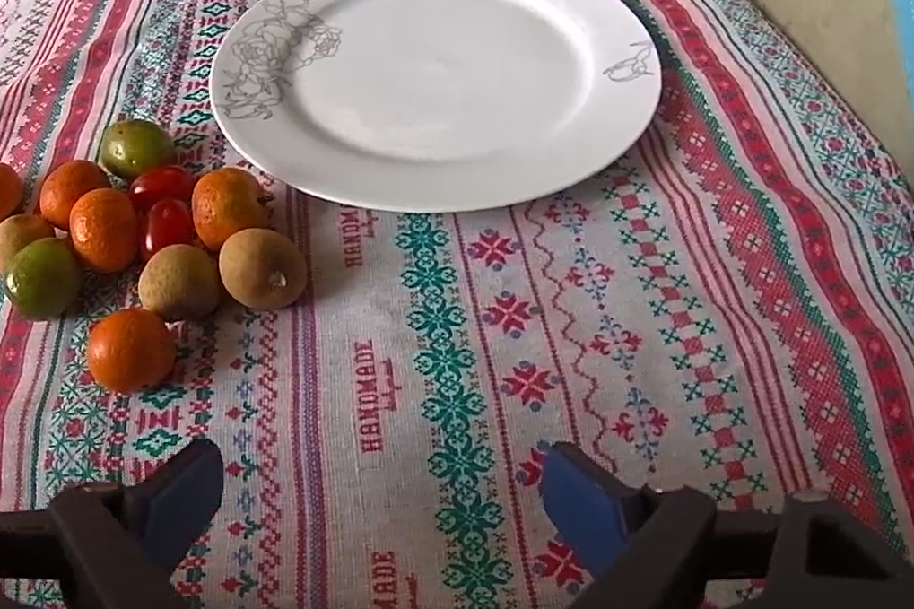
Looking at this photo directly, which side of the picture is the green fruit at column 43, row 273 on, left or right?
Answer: left
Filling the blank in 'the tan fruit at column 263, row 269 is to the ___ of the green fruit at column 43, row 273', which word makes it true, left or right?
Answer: right
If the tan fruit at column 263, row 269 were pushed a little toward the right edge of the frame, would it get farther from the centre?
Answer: no
